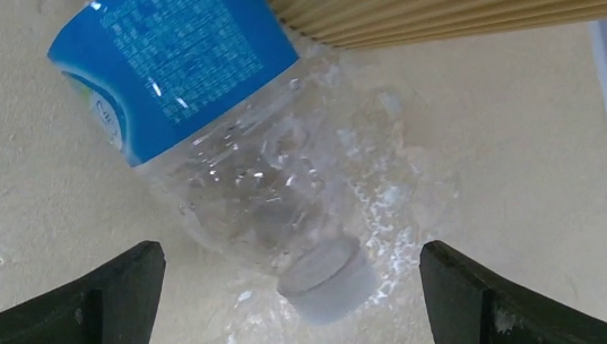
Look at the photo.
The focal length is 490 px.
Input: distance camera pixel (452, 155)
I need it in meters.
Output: 0.221 m
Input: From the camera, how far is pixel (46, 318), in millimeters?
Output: 85 mm
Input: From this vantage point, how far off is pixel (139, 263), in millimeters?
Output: 125 mm
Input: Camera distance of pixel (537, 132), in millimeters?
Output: 234 mm
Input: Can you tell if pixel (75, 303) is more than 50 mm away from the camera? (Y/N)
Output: Y
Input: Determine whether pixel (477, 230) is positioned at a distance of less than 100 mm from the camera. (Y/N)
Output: N
